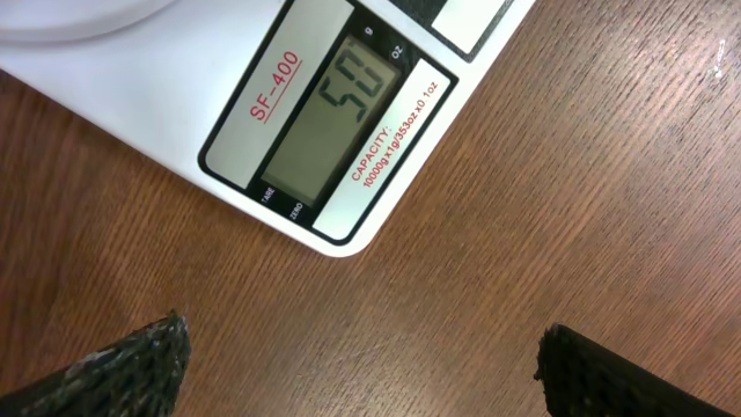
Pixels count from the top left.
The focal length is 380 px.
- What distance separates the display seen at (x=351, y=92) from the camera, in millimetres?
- About 117 mm.
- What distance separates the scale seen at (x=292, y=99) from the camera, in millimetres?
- About 115 mm.
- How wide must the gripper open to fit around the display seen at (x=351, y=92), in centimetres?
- It measures about 2.0 cm.
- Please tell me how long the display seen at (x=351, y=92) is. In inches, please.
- About 2.0 in, I think.
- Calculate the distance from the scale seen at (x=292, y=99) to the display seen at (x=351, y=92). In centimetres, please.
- That's roughly 1.8 cm.
